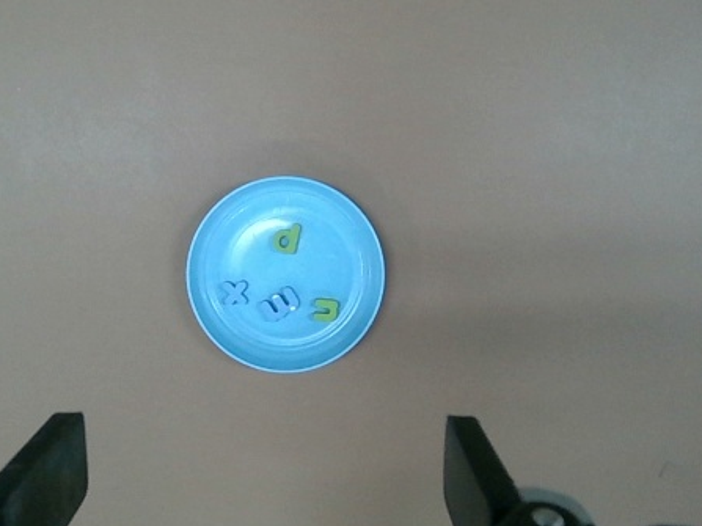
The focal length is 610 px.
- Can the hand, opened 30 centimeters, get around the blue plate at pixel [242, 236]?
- Yes
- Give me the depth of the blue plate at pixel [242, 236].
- About 63.1 centimeters
